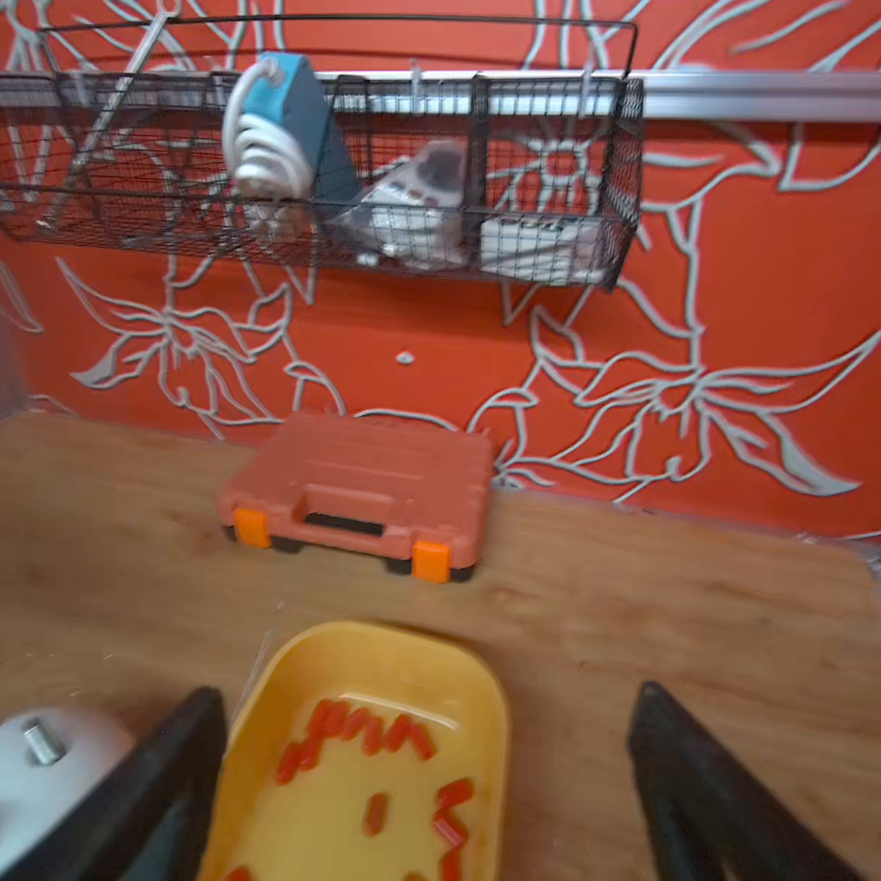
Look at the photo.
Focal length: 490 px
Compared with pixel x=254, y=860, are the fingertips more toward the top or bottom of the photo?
The fingertips are closer to the top edge than pixel x=254, y=860.
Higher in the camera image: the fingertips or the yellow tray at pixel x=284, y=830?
The fingertips are higher in the camera image.
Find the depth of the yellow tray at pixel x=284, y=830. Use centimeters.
Approximately 31.3 cm.
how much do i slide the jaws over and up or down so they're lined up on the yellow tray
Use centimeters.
The move is 9.3 cm left and 26.4 cm down.
